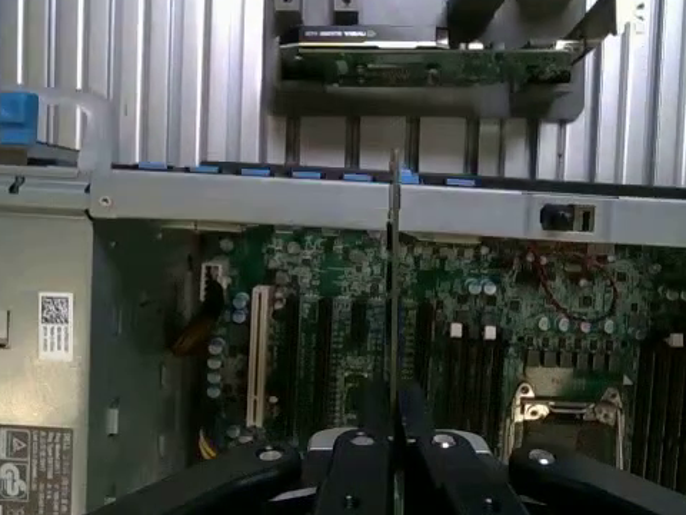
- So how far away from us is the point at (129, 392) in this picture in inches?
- 10.1 inches.
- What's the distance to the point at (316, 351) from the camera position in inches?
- 14.1 inches.
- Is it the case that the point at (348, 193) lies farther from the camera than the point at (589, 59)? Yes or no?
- No.
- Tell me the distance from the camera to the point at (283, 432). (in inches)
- 14.2 inches.
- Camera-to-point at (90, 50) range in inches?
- 14.2 inches.
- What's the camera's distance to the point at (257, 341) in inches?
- 13.6 inches.
